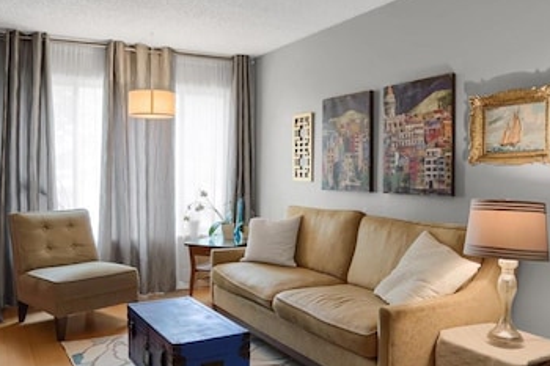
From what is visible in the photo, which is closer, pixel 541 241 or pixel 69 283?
pixel 541 241

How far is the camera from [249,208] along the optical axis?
19.5ft

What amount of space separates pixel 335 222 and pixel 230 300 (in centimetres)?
104

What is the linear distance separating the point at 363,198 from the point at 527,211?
1.90 m

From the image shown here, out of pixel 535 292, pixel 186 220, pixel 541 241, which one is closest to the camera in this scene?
pixel 541 241

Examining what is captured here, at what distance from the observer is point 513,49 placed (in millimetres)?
3131

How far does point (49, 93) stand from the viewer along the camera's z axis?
492cm

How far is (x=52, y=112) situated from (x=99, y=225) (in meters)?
1.20

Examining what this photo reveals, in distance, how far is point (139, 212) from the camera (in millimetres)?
5400

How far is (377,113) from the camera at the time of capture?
166 inches

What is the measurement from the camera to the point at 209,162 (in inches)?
230

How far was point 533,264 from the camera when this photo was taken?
3.04 metres

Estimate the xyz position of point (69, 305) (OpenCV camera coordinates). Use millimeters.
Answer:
(-1570, 932, 3969)

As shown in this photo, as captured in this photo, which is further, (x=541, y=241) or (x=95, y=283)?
(x=95, y=283)

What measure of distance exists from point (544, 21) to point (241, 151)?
3.57 m

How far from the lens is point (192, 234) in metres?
5.30

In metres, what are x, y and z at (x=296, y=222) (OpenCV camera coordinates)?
(0.18, 0.33, 4.52)

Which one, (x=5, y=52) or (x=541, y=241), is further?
(x=5, y=52)

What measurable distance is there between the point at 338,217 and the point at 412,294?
53.7 inches

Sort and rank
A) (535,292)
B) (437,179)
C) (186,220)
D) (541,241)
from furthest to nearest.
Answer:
(186,220)
(437,179)
(535,292)
(541,241)

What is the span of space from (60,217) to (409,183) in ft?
9.97

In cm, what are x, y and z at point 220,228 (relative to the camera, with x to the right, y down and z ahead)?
(-57, 47, 545)

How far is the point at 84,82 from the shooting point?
5.17 metres
